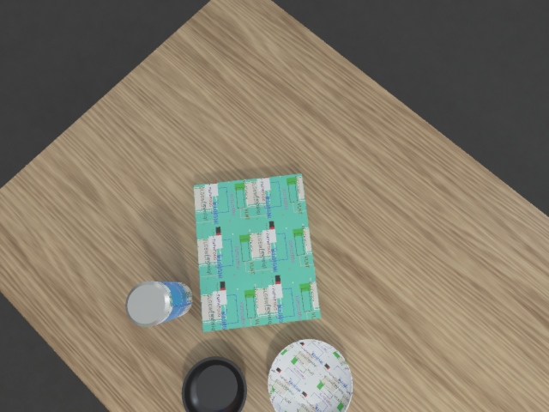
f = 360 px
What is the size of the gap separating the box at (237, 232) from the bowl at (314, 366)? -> 27 millimeters
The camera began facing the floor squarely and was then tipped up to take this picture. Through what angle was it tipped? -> 12°
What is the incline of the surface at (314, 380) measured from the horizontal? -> 0°
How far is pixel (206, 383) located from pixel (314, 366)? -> 161 millimeters
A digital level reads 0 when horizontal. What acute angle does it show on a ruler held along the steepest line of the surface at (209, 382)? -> 0°
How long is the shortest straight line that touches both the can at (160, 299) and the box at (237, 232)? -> 16 millimeters
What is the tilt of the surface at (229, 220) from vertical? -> 90°
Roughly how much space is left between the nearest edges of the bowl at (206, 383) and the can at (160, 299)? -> 70 millimeters
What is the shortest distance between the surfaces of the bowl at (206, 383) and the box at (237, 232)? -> 35 millimeters
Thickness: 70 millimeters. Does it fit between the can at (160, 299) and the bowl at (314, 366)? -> Yep
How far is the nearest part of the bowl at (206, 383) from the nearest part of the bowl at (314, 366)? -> 30 millimeters
